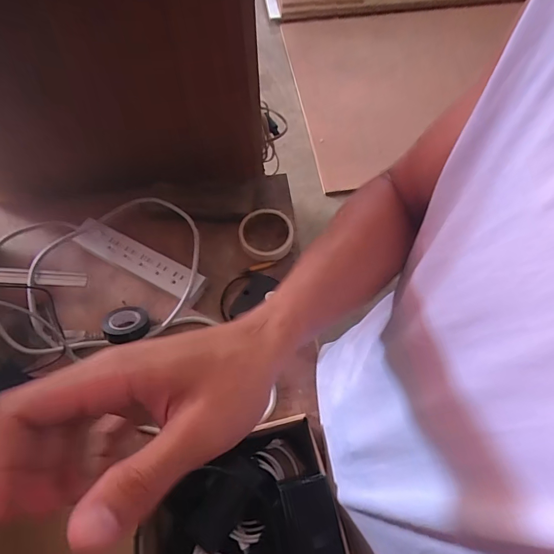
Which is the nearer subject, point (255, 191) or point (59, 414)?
point (59, 414)

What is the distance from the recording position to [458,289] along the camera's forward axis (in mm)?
264

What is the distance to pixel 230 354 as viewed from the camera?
0.674 ft

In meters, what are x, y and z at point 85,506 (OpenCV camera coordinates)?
(-0.074, 0.089, 0.154)

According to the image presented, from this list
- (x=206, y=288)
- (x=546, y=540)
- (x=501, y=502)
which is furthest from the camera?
(x=206, y=288)

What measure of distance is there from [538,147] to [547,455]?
161 mm

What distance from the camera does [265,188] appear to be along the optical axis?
2.332 ft

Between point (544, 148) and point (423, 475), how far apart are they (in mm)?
236

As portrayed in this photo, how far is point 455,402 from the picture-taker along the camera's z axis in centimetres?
26.1

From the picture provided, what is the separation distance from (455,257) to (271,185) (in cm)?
48.5

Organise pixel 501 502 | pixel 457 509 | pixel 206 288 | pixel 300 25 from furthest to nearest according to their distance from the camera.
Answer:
pixel 300 25 → pixel 206 288 → pixel 457 509 → pixel 501 502

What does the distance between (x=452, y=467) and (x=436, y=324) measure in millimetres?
94

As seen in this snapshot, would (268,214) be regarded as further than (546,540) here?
Yes

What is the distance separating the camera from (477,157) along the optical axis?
0.265 m

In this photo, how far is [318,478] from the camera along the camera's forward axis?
1.478ft

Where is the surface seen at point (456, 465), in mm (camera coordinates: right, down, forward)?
(117, 123, 261)

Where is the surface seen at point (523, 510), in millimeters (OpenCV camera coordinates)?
(132, 125, 214)

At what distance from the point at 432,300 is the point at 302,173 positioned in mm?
1691

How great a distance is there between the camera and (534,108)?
0.721ft

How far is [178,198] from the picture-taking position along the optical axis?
2.199 ft

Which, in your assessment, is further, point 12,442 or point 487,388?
point 487,388

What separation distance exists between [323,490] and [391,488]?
0.389ft

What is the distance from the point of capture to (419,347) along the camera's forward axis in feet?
0.970
